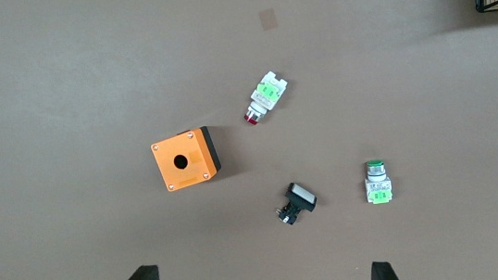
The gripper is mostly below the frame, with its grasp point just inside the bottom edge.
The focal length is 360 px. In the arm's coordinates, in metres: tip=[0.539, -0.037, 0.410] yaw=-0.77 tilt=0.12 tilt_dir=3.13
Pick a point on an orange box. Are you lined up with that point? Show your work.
Orange box: pixel (188, 161)
Where the gripper would land: (306, 130)
Gap right in the picture ≈ -0.173 m
Gap up in the picture ≈ -0.036 m
Picture right, in the arm's axes = (cos(yaw), sin(yaw)) = (cos(-0.77), sin(-0.77)) = (0.718, -0.696)
Picture up, in the arm's axes = (-sin(yaw), cos(yaw)) = (0.696, 0.718)
Move = gap right * picture right + gap up * picture up = -0.173 * (0.718, -0.696) + (-0.036) * (0.696, 0.718) = (-0.149, 0.095) m
Goal = tip + move = (0.539, -0.037) + (-0.149, 0.095) = (0.390, 0.058) m
Distance to move = sqrt((-0.149)^2 + 0.095^2) = 0.177 m
Lined up (within 0.02 m)? 0.177 >= 0.02, so no
